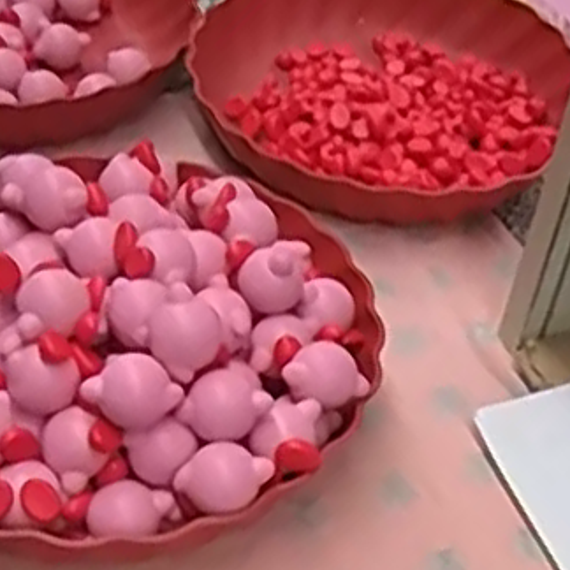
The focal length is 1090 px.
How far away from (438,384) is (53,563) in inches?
8.22

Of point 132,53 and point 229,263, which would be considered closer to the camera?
point 229,263

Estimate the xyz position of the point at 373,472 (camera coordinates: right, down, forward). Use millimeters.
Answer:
(41, 87, 502)

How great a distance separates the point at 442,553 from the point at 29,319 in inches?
7.99

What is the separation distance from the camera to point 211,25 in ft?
2.302

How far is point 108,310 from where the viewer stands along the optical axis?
17.88 inches

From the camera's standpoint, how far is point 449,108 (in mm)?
697

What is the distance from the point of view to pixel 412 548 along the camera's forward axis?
47.3cm

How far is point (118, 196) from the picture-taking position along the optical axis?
522 mm

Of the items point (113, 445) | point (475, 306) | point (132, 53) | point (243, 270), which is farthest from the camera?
point (132, 53)

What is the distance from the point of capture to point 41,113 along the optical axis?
0.624 metres

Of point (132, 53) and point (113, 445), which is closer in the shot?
point (113, 445)

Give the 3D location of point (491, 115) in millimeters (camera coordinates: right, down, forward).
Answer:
(131, -107, 693)

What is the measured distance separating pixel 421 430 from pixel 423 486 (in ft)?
0.106

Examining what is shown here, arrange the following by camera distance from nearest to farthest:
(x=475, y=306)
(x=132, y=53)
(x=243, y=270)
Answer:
1. (x=243, y=270)
2. (x=475, y=306)
3. (x=132, y=53)

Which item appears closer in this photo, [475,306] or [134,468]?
[134,468]

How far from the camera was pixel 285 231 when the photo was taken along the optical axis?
21.42 inches

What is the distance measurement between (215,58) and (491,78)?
18.3cm

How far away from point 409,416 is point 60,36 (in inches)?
14.21

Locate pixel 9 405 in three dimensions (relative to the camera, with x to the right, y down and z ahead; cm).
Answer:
(-11.0, 4.8, 43.2)

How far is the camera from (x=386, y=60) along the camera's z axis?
74.0cm

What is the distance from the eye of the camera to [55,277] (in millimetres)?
449

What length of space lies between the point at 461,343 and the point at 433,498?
0.101 meters
